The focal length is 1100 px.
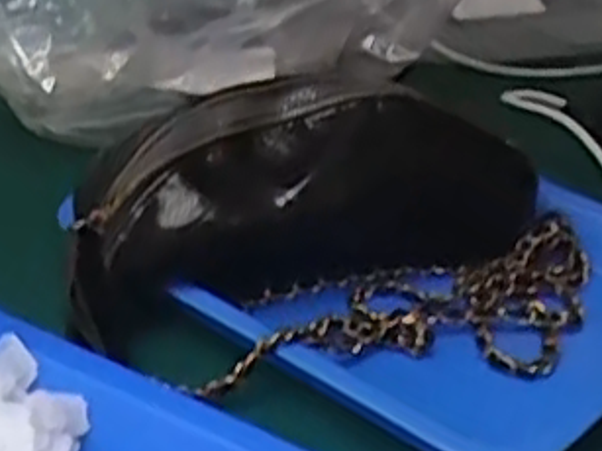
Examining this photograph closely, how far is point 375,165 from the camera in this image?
21.30 inches

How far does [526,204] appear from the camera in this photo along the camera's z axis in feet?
1.891

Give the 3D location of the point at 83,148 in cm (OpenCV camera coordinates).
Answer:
(-13.1, -4.7, 66.9)

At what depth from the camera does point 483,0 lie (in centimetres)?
99.5

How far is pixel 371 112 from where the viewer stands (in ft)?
1.717

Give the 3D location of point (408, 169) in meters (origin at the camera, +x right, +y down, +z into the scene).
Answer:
(0.054, -0.028, 0.549)

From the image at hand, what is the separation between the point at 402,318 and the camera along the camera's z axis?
50.7cm

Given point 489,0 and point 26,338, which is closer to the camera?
point 26,338

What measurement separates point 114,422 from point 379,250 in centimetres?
18.9

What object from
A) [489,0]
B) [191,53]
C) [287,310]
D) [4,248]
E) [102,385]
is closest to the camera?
[102,385]

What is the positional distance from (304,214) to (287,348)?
9.6 cm

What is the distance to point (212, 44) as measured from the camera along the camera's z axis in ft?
2.502

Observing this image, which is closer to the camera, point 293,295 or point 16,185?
point 293,295

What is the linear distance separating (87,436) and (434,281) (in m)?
0.215

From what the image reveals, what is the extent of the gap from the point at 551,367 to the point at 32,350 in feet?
0.751

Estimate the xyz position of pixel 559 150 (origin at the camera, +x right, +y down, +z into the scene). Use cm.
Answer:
(15.5, -4.5, 66.2)

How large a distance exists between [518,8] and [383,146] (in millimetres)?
503

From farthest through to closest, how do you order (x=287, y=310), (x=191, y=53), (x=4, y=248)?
1. (x=191, y=53)
2. (x=4, y=248)
3. (x=287, y=310)

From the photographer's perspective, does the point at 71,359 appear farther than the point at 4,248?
No

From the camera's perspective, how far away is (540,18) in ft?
3.218

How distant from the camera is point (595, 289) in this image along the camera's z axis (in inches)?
22.32

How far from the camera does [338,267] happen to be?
55.5cm

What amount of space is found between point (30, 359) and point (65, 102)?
309mm
